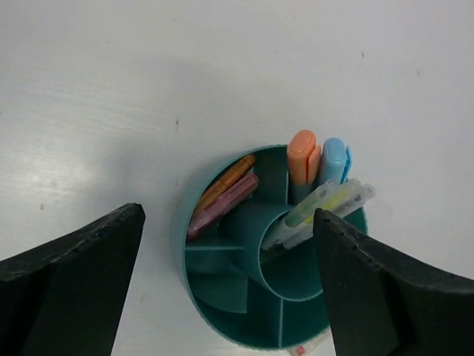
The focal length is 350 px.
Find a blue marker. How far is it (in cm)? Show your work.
Pixel: (336, 154)
Endpoints: (320, 161), (351, 163)
Size in the image = sqrt((351 - 320)**2 + (163 - 161)**2) = 31 px
Real size ~ 2.2 cm
Depth = focal length * real size / size in the image = 350 * 2.2 / 31 = 24.8 cm
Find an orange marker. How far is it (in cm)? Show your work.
Pixel: (303, 151)
Endpoints: (288, 166), (318, 166)
Size in the image = 318 - 288 = 30 px
Real size ~ 2.0 cm
Depth = focal length * real size / size in the image = 350 * 2.0 / 30 = 23.3 cm
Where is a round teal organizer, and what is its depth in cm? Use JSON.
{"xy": [267, 306], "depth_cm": 27.7}
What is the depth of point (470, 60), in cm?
45.0
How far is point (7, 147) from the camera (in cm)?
27.9
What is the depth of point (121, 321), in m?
0.307
